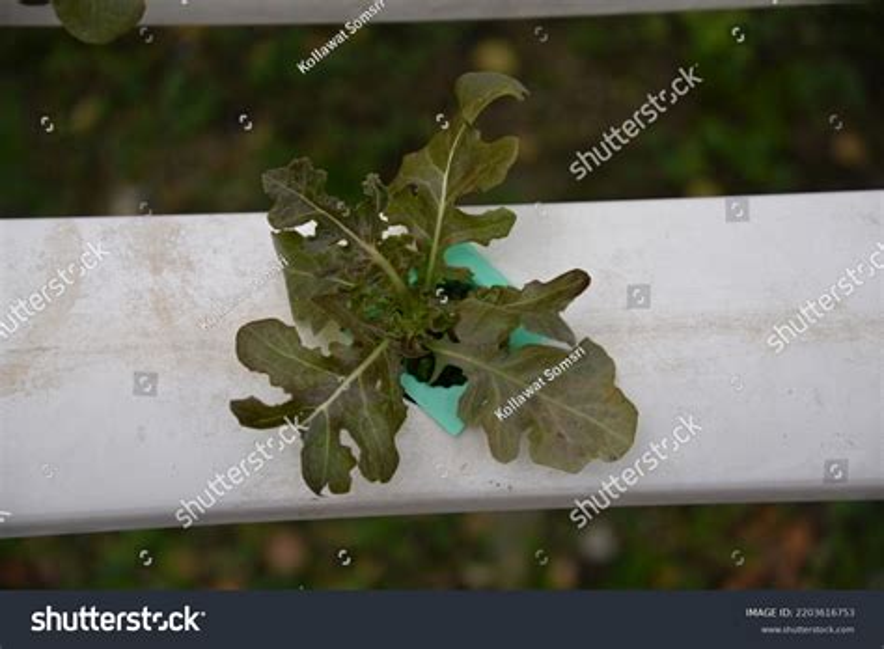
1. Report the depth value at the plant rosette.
605 mm
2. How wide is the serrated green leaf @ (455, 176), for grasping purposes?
41 mm
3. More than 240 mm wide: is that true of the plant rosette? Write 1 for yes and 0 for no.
0
